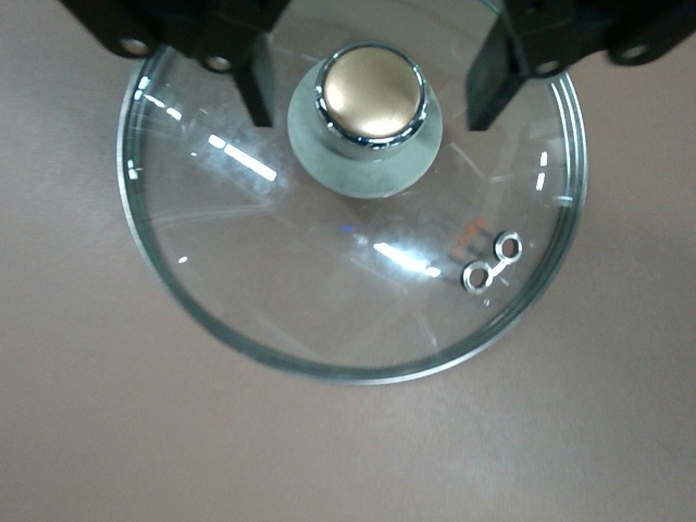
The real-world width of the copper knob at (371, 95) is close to 4.2 cm.
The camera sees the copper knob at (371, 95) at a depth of 16.4 cm.
